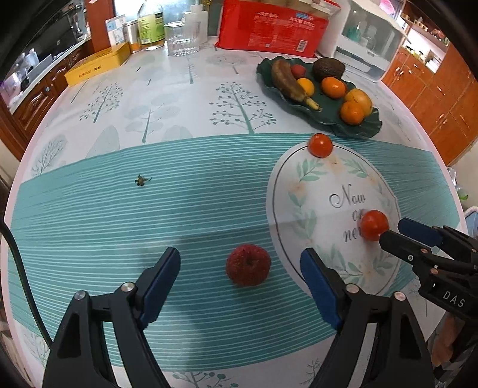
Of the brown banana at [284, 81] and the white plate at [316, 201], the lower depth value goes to the white plate.
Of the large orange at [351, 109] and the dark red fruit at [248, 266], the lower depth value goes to the dark red fruit.
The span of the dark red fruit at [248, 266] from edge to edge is 3 cm.
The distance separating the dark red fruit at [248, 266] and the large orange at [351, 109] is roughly 26 cm.
